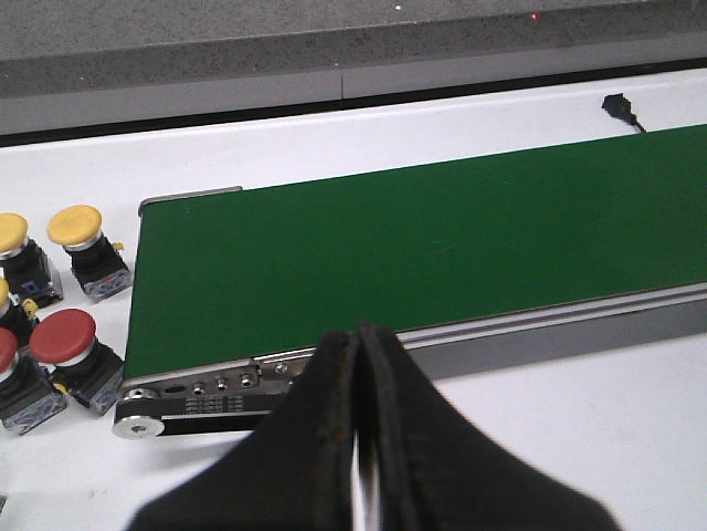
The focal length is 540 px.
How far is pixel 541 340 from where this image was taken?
384 mm

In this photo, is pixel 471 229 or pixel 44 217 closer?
pixel 471 229

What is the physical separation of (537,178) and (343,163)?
20.0 cm

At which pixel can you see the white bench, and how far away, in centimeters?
(619, 420), 37.4 centimeters

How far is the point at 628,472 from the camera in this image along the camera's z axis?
35.2cm

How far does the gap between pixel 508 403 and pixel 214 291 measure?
0.714ft

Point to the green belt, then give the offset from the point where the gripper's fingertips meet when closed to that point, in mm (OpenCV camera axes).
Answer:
[442, 242], offset (63, -33, 273)

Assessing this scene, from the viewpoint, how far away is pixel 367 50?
56.4 cm

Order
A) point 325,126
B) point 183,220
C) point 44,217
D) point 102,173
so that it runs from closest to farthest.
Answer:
point 183,220 < point 44,217 < point 102,173 < point 325,126

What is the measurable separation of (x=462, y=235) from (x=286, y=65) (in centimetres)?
28.5

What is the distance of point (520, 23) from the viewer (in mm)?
571

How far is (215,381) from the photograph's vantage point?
1.077 feet

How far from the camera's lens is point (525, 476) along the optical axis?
0.202ft

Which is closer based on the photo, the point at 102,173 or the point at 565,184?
the point at 565,184

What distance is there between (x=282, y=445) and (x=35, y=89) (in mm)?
584

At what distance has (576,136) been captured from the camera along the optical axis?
575 millimetres

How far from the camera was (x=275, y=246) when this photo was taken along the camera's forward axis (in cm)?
39.1

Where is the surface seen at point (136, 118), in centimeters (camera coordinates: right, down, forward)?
(-23.3, -13.2, 58.5)

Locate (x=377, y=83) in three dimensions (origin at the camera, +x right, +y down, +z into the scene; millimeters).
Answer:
(25, -175, 600)
